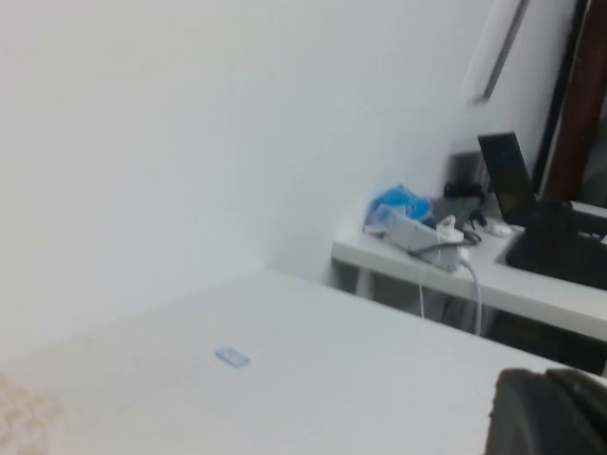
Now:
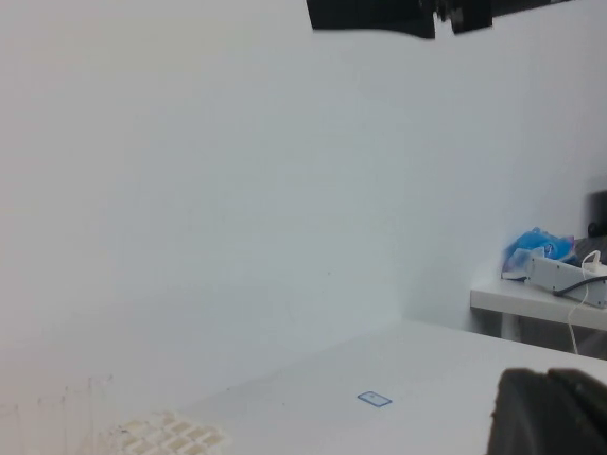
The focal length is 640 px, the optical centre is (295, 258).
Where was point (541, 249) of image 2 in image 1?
[403, 208]
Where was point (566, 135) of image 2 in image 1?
[439, 97]
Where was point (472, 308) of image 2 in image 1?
[333, 259]
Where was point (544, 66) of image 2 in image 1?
[431, 24]
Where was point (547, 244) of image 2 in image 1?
[408, 203]
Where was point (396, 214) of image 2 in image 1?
[271, 162]
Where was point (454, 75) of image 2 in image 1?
[346, 21]
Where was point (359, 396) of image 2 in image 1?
[217, 352]
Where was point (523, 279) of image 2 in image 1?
[383, 234]
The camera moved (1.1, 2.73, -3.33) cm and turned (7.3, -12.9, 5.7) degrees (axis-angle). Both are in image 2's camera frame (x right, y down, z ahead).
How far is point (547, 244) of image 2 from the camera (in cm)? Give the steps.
Same point in image 1: (408, 203)
Lens distortion: small
Without the rotation = (408, 203) rotated by (-7.3, 12.9, -5.7) degrees = (562, 265)
Parallax in y = 265 - 244 = 21 px
Pixels from centre = 265 - 258 = 7 px
Depth = (focal length × move down - pixels from centre × move ahead) / parallax = (640 × 2.73 - 7 × (-3.33)) / 21 = (1747.2 - (-23.31)) / 21 = 1770.51 / 21 = 84.3 cm
